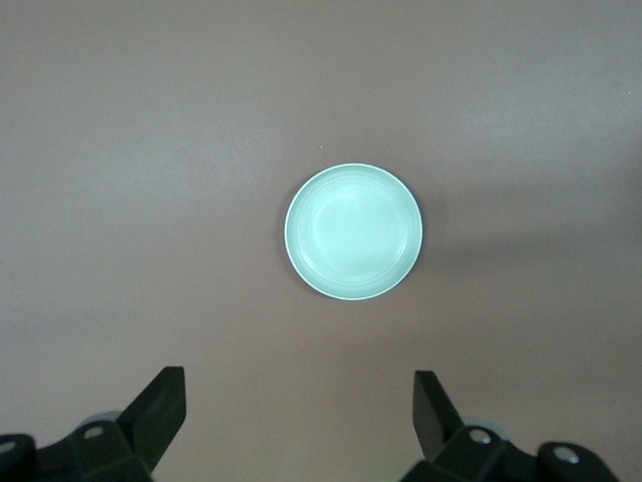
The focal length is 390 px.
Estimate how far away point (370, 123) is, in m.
0.51
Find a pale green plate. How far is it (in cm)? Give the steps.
Position in the image: (353, 220)
Opposite edges: (285, 231), (421, 231)
Size in pixels = 421 - 285 = 136 px
True size ≈ 18.3 cm
Depth = focal length · true size / size in pixels = 390 · 18.3 / 136 = 52.5 cm
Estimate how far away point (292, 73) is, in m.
0.51
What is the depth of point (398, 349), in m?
0.56
